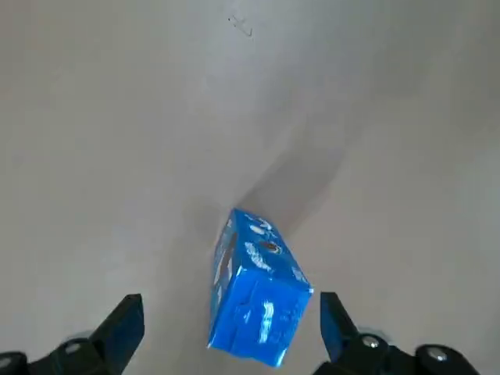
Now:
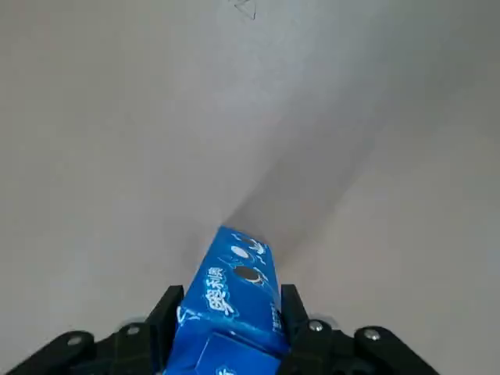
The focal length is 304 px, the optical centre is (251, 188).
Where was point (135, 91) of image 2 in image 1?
[156, 101]
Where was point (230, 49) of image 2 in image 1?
[233, 63]
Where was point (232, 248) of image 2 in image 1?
[250, 227]
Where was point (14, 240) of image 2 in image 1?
[63, 230]
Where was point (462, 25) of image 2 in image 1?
[421, 36]
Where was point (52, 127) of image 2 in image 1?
[88, 135]
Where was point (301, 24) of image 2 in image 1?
[292, 39]
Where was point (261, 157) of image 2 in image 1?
[263, 151]
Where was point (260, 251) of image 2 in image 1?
[269, 227]
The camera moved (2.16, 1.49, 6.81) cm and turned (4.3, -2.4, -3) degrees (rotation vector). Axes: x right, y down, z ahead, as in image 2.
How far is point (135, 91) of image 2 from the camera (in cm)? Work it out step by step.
Same point in image 1: (156, 101)
Lens distortion: small
With the camera's turn undone = (156, 101) rotated by (-4.3, 2.4, 3) degrees = (175, 122)
Shift in x = 175 - 135 = 40 px
Pixels from centre = 175 - 251 = -76 px
Depth = (focal length × move right - pixels from centre × move ahead) / shift = (304 × 2.16 - (-76) × 6.81) / 40 = (656.64 - (-517.56)) / 40 = 1174.2 / 40 = 29.4 cm
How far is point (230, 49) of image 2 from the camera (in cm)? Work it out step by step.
Same point in image 1: (233, 63)
Lens distortion: small
With the camera's turn undone = (233, 63) rotated by (-4.3, 2.4, 3) degrees = (252, 89)
Shift in y = 89 - 49 = 40 px
Pixels from centre = 89 - 188 = -99 px
Depth = (focal length × move down - pixels from centre × move ahead) / shift = (304 × 1.49 - (-99) × 6.81) / 40 = (452.96 - (-674.19)) / 40 = 1127.15 / 40 = 28.2 cm
